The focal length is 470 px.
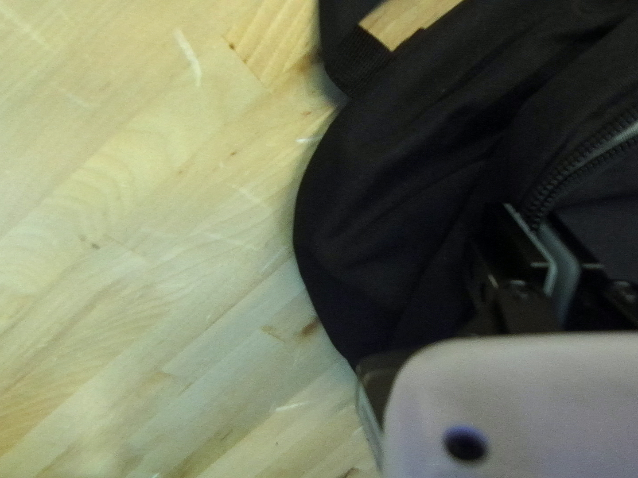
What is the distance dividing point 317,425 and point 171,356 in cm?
16.8

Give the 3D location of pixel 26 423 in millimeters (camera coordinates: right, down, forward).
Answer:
(-154, 98, 252)

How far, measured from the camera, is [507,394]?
70mm

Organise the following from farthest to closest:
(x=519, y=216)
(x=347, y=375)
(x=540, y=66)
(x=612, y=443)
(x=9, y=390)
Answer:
(x=347, y=375)
(x=9, y=390)
(x=540, y=66)
(x=519, y=216)
(x=612, y=443)

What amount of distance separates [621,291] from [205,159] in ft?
0.527

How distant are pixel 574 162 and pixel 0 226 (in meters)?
0.207

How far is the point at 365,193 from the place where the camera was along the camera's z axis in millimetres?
193

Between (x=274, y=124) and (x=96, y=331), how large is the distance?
13.6 centimetres

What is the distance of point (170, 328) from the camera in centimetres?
25.4

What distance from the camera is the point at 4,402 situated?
0.238 meters

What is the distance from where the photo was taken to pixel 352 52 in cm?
18.8

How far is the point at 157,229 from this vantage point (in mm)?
214

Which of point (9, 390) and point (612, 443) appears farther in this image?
point (9, 390)

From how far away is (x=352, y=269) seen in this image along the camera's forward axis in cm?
21.2

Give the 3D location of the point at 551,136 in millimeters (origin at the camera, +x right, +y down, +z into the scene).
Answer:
(71, -31, 140)

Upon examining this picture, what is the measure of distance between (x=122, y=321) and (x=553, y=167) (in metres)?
0.206

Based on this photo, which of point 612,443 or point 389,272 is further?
point 389,272

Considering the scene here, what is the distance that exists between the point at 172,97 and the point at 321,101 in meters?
0.065

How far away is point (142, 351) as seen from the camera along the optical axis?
255 mm

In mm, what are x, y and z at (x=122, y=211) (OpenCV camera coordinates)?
(-84, -12, 202)

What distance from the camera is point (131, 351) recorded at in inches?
9.91

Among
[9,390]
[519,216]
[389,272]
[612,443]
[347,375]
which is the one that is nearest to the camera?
[612,443]

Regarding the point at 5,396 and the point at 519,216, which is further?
the point at 5,396
